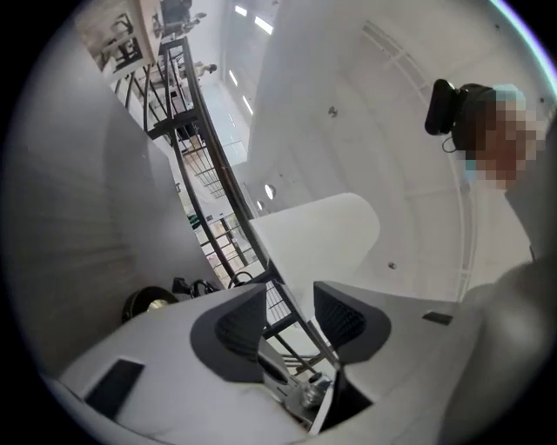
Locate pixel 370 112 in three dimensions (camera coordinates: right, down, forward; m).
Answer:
(1.502, -1.881, 1.649)

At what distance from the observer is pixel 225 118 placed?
3983 mm

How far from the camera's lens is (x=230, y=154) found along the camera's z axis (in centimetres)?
433.2

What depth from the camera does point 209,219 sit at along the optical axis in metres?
6.83

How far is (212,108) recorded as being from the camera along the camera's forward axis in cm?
362.7

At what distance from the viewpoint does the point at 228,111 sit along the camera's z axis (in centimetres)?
396.1

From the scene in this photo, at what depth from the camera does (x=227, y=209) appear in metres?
7.19

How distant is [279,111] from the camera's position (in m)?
2.62

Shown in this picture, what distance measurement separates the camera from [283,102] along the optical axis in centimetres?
237.8
